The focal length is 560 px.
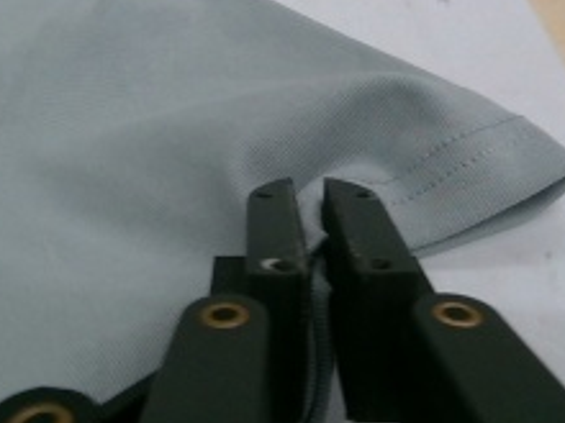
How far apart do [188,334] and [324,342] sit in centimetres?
2.8

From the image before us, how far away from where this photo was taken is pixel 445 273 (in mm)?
95

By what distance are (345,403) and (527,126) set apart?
0.224 feet

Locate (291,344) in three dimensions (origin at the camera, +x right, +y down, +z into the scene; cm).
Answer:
(0.1, 1.8, 7.6)

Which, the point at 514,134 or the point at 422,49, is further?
the point at 422,49

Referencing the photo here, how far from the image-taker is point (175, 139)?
0.131 metres

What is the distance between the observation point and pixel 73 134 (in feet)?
0.469

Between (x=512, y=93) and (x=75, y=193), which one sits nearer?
(x=75, y=193)

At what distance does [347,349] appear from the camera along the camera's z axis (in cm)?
8.0

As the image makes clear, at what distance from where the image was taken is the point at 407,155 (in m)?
0.118

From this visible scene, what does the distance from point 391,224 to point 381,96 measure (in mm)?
52

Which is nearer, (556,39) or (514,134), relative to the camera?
(514,134)

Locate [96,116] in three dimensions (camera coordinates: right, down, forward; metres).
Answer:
(-0.051, -0.026, 0.150)

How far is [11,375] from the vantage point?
86mm

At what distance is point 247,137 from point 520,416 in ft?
0.281

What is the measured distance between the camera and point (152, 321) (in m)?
0.091

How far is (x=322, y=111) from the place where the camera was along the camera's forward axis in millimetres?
130

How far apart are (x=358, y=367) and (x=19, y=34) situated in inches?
6.60

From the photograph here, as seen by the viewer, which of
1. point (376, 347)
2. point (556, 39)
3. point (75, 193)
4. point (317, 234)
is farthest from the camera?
point (556, 39)

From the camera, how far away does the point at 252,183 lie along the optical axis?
116 millimetres

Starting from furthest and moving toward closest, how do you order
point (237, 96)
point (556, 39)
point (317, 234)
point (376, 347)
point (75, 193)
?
1. point (556, 39)
2. point (237, 96)
3. point (75, 193)
4. point (317, 234)
5. point (376, 347)

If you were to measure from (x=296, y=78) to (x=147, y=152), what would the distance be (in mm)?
49

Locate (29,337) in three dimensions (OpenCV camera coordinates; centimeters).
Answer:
(-4.2, 2.1, 9.1)
